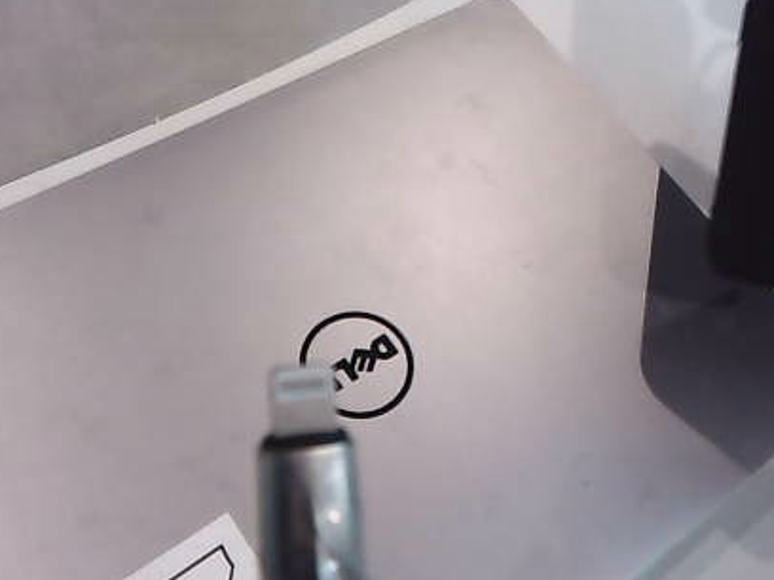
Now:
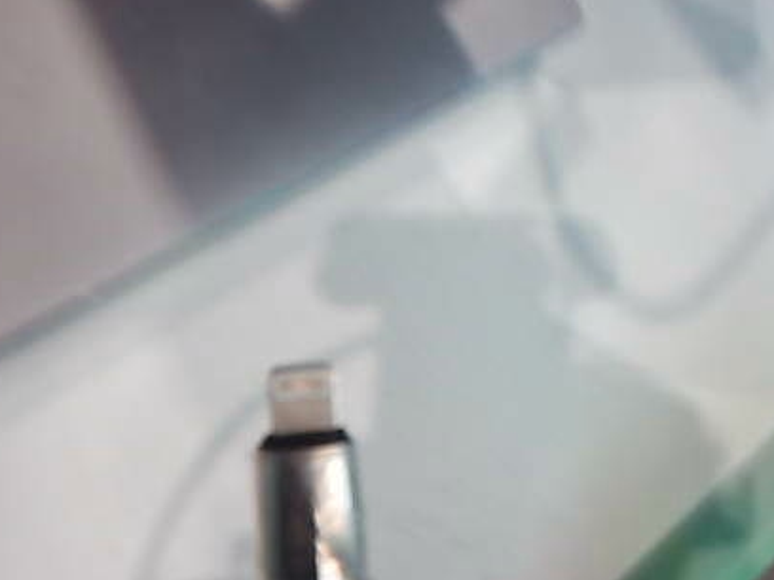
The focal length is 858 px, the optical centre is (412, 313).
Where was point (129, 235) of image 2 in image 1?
out of view
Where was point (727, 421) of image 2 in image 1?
out of view
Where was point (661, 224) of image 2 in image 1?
out of view
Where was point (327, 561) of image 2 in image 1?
moved
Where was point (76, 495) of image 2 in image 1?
out of view
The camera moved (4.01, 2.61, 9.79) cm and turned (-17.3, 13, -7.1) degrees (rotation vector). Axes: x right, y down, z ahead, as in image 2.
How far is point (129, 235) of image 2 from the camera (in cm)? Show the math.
Same point in image 1: out of view, so can't triangulate
Depth by eye ≈ 20.0 cm
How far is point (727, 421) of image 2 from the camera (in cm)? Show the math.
Same point in image 1: out of view, so can't triangulate
Depth by eye ≈ 29.7 cm
